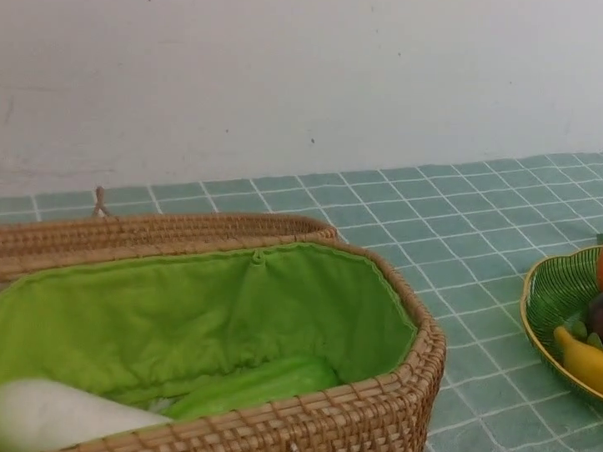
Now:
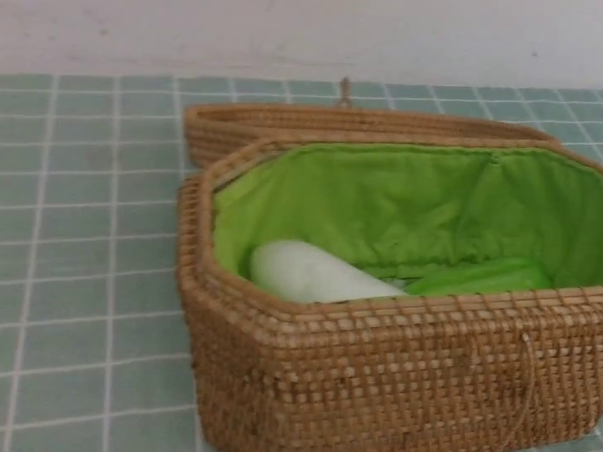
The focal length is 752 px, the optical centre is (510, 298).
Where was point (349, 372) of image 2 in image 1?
out of view
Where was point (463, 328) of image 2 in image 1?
[220, 451]
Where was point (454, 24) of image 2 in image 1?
[219, 119]
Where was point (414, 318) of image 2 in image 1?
[162, 450]
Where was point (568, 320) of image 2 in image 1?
[340, 420]
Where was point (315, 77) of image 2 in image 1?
[67, 187]
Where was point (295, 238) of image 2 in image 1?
[33, 374]
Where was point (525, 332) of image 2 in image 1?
[292, 441]
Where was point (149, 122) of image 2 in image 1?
out of view
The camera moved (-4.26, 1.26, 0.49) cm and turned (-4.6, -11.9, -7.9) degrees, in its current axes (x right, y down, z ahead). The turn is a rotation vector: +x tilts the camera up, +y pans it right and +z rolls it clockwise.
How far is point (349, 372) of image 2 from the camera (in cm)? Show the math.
Match in image 1: out of view, so can't triangulate
Estimated depth ≈ 36.6 cm
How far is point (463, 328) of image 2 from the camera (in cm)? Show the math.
Match in image 1: (220, 451)
Lens distortion: small
Corrected for the turn = (220, 451) rotated by (4.6, 11.9, 7.9) degrees = (377, 354)
Parallax in x = 377 − 463 = -86 px
Pixels from centre = 377 − 510 = -133 px
Depth = (focal length × move right − pixels from centre × move ahead) / parallax = (752 × (-4.26) − (-133) × 0.49) / (-86) = (-3203.52 − (-65.17)) / (-86) = -3138.35 / (-86) = 36.5 cm
